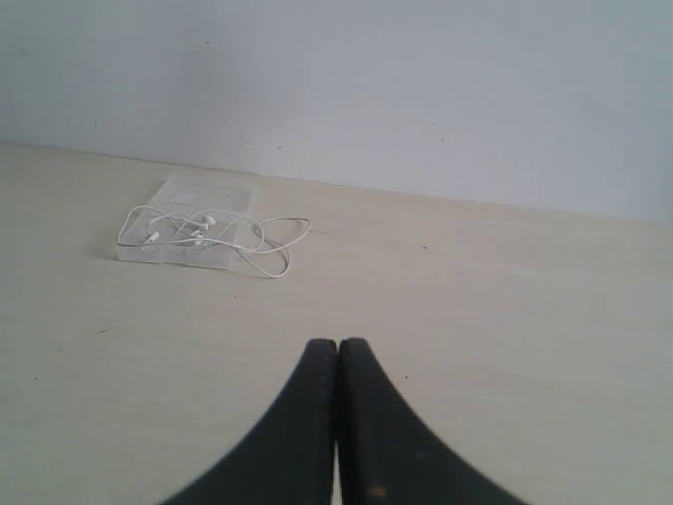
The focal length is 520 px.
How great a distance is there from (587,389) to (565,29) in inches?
15.67

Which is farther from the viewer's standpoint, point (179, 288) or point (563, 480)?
point (179, 288)

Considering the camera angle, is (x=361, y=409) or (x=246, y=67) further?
(x=246, y=67)

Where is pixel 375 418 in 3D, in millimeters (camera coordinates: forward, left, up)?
(83, -7, -29)

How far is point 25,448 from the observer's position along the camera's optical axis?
32.3 centimetres

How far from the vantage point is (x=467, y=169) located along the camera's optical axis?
2.274 ft

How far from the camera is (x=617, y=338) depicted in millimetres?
484

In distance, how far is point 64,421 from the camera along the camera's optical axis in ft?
1.12

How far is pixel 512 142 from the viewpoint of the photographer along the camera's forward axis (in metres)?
0.67

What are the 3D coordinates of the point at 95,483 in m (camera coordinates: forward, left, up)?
(0.308, 0.141, -0.147)

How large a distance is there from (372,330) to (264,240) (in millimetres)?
179

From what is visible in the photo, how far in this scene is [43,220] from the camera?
1.850ft

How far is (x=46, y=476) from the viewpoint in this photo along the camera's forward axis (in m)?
0.31

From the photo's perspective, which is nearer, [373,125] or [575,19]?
[575,19]

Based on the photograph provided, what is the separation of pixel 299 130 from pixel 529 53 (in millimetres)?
295

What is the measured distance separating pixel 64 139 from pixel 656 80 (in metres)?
0.76

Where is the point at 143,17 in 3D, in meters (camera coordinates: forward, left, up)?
(0.633, 0.231, 0.261)

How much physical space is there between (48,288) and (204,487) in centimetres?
46.3

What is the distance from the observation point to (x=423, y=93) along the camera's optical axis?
0.64 m

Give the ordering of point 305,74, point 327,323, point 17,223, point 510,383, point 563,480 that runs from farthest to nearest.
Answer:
1. point 305,74
2. point 17,223
3. point 327,323
4. point 510,383
5. point 563,480

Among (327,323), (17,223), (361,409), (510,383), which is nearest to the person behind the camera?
(361,409)

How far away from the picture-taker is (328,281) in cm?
51.5

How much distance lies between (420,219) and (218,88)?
309 millimetres
